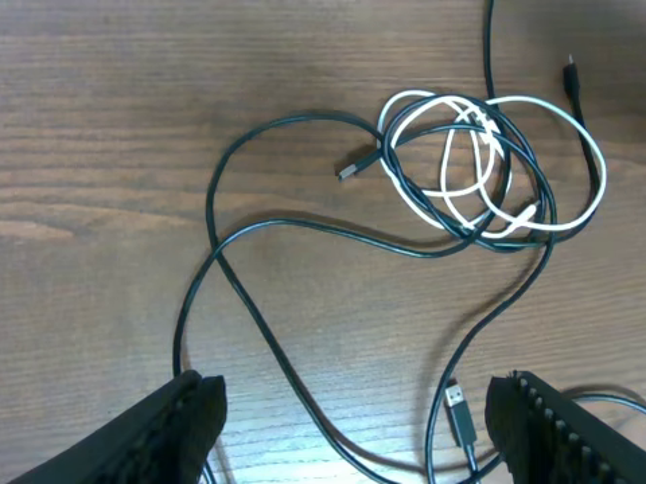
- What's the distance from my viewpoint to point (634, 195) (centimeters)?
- Estimated at 32.8cm.
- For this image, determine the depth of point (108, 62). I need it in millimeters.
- It's about 309mm away.
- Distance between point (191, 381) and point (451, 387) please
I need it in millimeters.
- Close to 242mm.
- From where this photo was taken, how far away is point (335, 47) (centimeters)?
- Point (335, 47) sits about 32.6cm away.
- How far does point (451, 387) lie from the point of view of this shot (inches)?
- Approximately 11.5in.
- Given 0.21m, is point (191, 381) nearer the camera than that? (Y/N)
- Y
